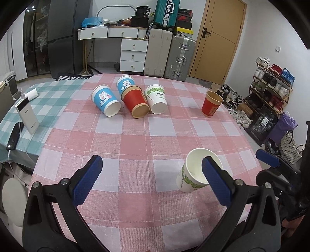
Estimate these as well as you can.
Input: Nearer to camera: point (93, 83), or the red cup at pixel (211, 104)?
Output: the red cup at pixel (211, 104)
Input: what's the real distance the red cup at pixel (211, 104) to point (189, 110)
Output: about 0.093 metres
Input: If I'm looking through this camera, how far away is point (151, 91)?
Output: about 0.390 metres
Input: Would you say point (189, 110) is behind point (185, 190), depth-wise, from the camera's view? (Y/N)
Output: Y
Input: How much is the distance from point (185, 190) to point (151, 91)?
Output: about 0.310 metres
